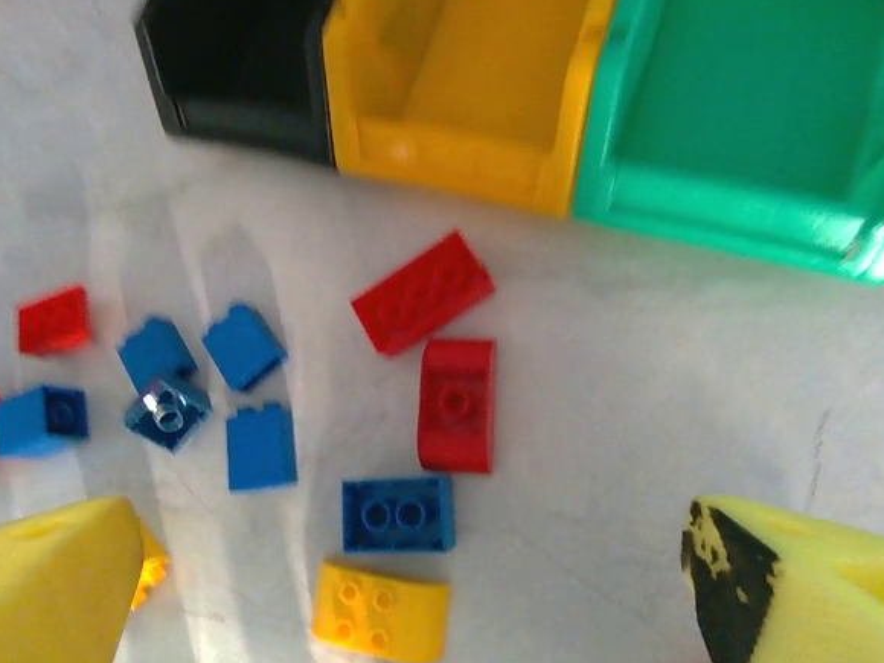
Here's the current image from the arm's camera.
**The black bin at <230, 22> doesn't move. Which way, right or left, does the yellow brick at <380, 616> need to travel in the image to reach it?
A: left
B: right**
A: left

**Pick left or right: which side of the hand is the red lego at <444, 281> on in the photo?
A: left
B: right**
B: right

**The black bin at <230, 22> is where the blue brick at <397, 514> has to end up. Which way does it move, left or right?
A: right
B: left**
B: left

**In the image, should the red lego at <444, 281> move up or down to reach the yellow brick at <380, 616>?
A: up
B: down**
B: down

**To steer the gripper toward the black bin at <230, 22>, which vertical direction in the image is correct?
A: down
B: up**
B: up

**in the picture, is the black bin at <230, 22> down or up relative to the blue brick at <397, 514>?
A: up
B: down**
A: up

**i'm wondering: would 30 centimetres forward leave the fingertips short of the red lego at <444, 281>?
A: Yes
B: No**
B: No

